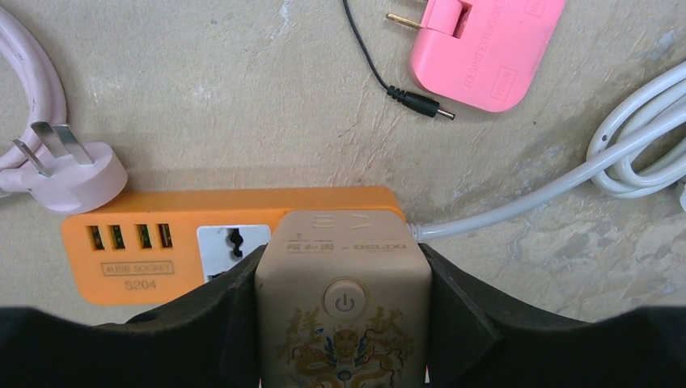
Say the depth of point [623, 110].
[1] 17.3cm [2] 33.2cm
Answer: 1
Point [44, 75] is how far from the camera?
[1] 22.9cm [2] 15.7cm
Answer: 2
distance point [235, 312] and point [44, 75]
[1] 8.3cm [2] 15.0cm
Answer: 2
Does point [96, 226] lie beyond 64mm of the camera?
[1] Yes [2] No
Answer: 1
